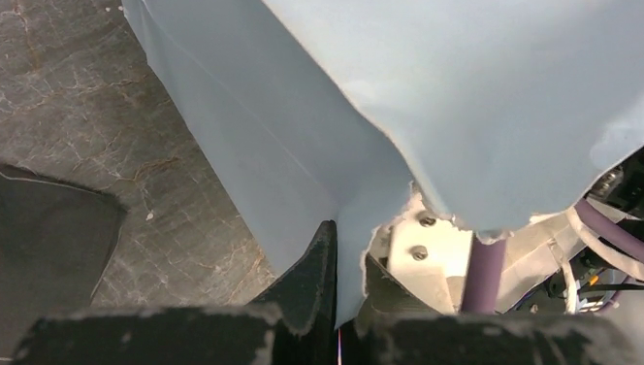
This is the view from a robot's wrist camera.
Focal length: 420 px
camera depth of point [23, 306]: 224 mm
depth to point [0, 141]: 240 mm
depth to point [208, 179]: 294 mm
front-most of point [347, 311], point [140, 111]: point [347, 311]
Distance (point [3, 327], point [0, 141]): 100 mm
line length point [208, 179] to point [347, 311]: 235 mm
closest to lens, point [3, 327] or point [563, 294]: point [3, 327]
